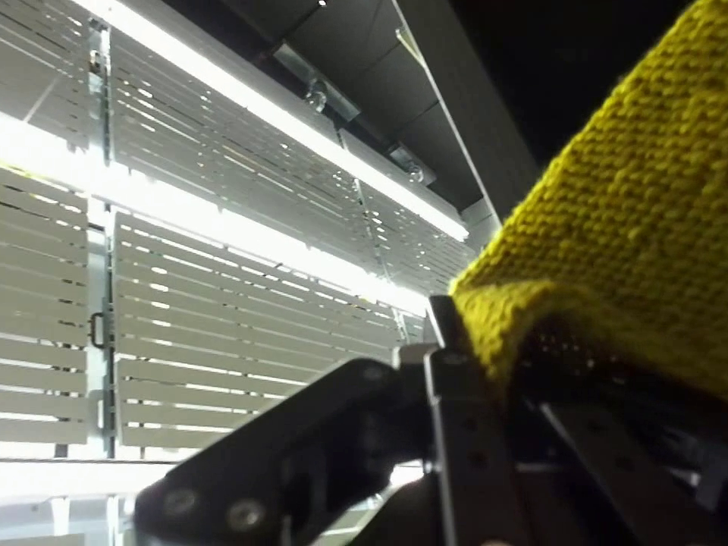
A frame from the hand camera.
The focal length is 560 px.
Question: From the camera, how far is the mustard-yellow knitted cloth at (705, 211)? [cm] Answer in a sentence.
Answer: The mustard-yellow knitted cloth at (705, 211) appears at a camera distance of 12.0 centimetres.

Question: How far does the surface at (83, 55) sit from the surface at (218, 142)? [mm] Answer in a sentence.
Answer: As the crow flies, the surface at (218, 142) to the surface at (83, 55) is 1181 millimetres.

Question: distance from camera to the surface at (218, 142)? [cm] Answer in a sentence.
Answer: From the viewpoint of this photo, the surface at (218, 142) is 475.6 centimetres away.

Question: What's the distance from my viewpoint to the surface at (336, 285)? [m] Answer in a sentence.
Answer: The surface at (336, 285) sits 4.996 metres from the camera.

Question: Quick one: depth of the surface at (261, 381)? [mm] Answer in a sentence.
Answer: In this image, the depth of the surface at (261, 381) is roughly 3951 millimetres.

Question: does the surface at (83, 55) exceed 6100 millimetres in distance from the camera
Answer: no

